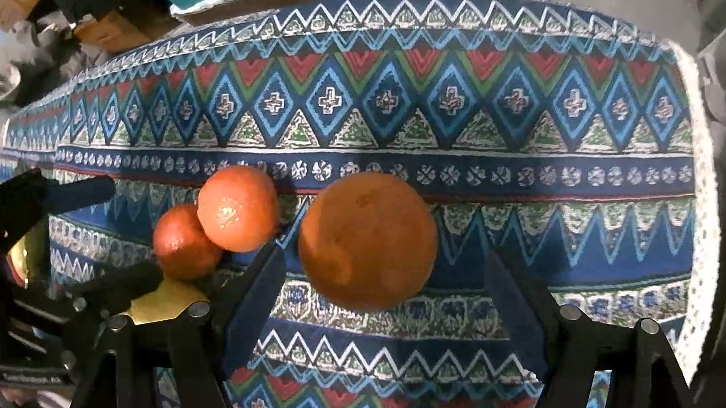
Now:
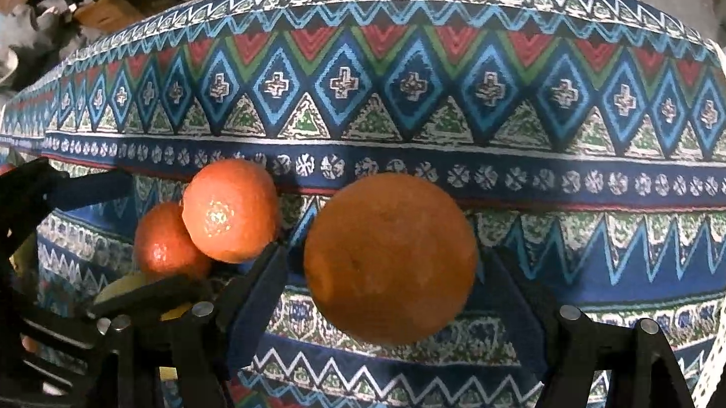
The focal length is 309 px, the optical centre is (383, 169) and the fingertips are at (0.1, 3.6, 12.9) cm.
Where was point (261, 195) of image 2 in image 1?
[263, 196]
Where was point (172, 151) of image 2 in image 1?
[183, 161]
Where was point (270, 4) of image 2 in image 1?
[266, 34]
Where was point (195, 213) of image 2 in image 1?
[208, 211]
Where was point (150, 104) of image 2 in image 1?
[162, 120]
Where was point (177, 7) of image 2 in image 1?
[182, 31]
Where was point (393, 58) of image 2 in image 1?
[370, 79]
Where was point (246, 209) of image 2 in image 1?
[251, 208]
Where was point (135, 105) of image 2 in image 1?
[148, 121]
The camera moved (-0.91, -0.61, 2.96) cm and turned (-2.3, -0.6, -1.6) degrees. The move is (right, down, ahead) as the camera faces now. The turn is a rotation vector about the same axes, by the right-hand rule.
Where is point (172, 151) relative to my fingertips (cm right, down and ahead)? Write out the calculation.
In image 1: (183, 161)
Lens distortion: too large to triangulate
Estimated depth ≈ 16.2 cm
Right of the camera ≈ -13.4 cm
Down from the camera ≈ -1.1 cm
Offset = (right, down, depth) - fingertips = (-13.4, -1.1, 16.2) - (0.1, 3.6, 12.9) = (-13.5, -4.7, 3.3) cm
Between the fingers? no
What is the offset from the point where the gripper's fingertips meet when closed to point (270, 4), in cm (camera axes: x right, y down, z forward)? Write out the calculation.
In image 1: (266, 34)
Lens distortion: too large to triangulate
Estimated depth ≈ 14.4 cm
Right of the camera ≈ -6.2 cm
Down from the camera ≈ -9.1 cm
Offset = (right, down, depth) - fingertips = (-6.2, -9.1, 14.4) - (0.1, 3.6, 12.9) = (-6.3, -12.7, 1.5) cm
Between the fingers? no
